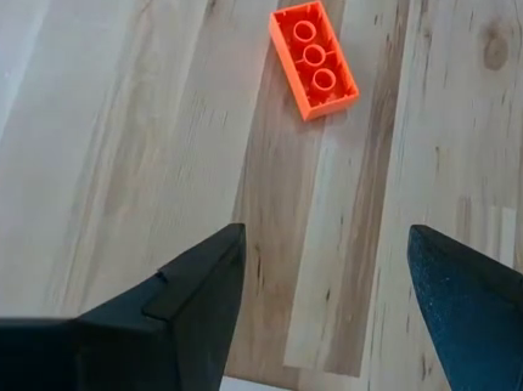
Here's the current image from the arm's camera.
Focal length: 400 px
How far into the scene is the orange block @ x=314, y=57, counting from the camera in centimeters?
23.7

Tell me the sideways distance I'd have to cover to line up with the orange block @ x=314, y=57. Answer in centimeters. Count right as positive.
-0.1

